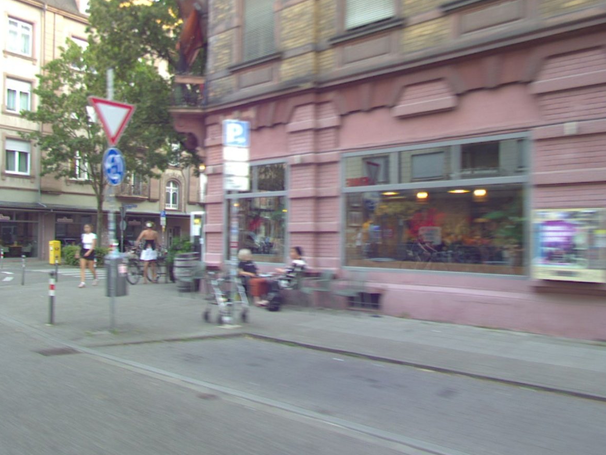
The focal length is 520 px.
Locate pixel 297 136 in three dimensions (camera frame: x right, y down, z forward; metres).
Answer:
(-0.14, -1.88, 10.96)

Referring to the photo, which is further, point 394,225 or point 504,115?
point 394,225

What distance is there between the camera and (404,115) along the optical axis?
31.4ft

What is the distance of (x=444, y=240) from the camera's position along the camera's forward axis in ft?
46.8

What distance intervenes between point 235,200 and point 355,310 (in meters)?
4.21

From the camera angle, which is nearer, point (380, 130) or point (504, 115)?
point (504, 115)

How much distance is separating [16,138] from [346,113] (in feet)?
87.0

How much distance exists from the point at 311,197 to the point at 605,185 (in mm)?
5138

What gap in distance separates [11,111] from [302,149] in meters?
26.5

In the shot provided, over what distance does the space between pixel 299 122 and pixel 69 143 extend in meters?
20.1

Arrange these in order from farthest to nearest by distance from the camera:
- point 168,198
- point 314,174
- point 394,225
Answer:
point 168,198 → point 394,225 → point 314,174

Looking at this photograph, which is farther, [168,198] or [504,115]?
[168,198]

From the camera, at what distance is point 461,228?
45.7 feet

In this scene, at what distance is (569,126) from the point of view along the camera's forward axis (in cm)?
785

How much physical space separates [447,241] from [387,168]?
352 centimetres

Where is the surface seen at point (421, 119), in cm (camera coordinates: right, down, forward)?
(211, -188, 939)

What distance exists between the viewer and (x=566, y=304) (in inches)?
305

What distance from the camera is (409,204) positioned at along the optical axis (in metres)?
15.5

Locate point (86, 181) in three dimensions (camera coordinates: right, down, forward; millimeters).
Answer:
(-14305, -2956, 33449)

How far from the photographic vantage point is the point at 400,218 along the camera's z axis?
41.9 ft

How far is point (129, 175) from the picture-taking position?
105 ft

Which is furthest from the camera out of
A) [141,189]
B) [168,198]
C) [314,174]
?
[168,198]

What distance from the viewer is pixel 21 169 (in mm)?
30450
